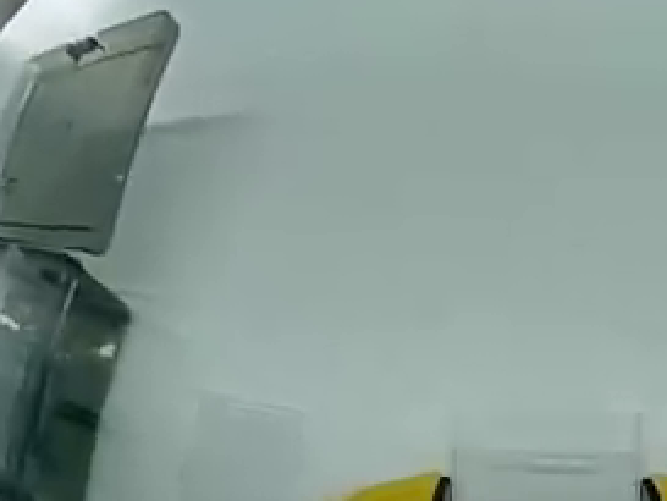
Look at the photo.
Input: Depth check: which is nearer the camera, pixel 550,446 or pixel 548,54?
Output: pixel 550,446
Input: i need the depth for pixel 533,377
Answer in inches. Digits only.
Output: 6.1
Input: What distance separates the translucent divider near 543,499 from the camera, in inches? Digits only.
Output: 5.3
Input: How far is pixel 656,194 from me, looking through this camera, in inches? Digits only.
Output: 6.6
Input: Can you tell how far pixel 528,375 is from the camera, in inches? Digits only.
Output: 6.1
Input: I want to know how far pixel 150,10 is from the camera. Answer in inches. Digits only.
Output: 17.3
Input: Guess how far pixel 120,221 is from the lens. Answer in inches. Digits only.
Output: 10.9
